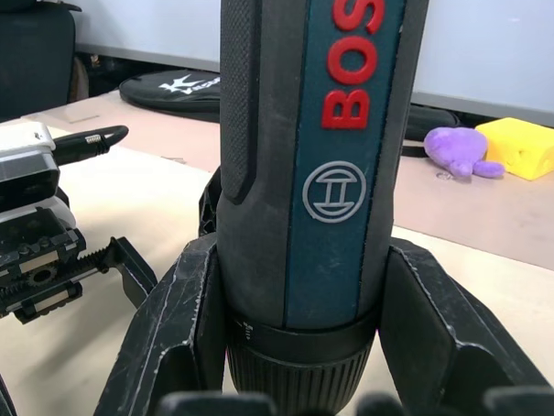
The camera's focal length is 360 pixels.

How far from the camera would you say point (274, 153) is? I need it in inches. 2.5
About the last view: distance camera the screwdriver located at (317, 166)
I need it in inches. 2.5
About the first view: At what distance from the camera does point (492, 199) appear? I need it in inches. 16.6
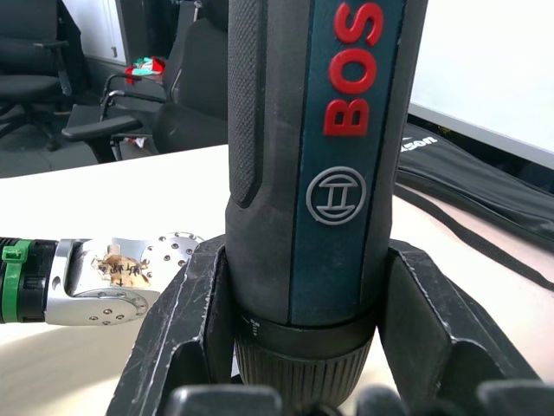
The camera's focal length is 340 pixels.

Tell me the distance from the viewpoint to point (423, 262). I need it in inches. 2.9
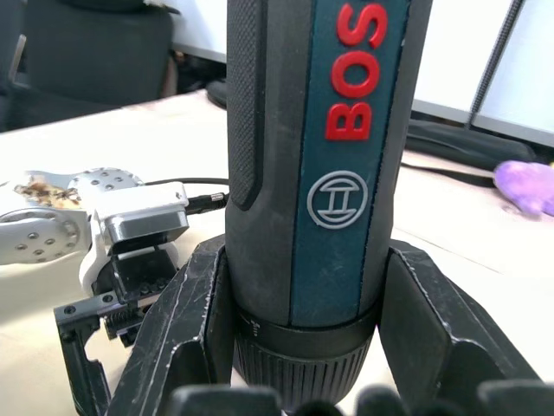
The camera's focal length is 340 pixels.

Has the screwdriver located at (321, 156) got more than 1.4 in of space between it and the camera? yes
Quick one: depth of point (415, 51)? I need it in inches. 2.4
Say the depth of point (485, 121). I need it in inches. 29.6
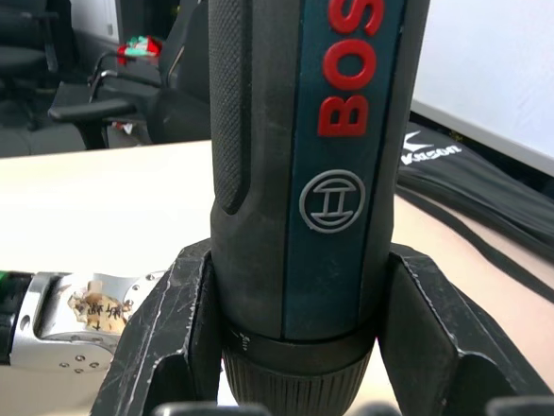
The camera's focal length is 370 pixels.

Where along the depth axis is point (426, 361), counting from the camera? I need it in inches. 2.6
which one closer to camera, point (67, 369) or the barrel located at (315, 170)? barrel located at (315, 170)
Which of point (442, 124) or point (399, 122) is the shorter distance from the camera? point (399, 122)
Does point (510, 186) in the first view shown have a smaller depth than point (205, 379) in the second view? no
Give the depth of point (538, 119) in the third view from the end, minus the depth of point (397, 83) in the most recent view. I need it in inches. 23.5
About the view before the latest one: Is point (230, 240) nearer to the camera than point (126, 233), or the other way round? point (230, 240)
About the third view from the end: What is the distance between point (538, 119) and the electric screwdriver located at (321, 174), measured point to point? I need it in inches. 31.0
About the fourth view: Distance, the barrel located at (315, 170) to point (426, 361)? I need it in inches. 1.5
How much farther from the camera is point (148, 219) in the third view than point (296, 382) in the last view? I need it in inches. 3.9
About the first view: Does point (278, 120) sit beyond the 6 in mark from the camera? no
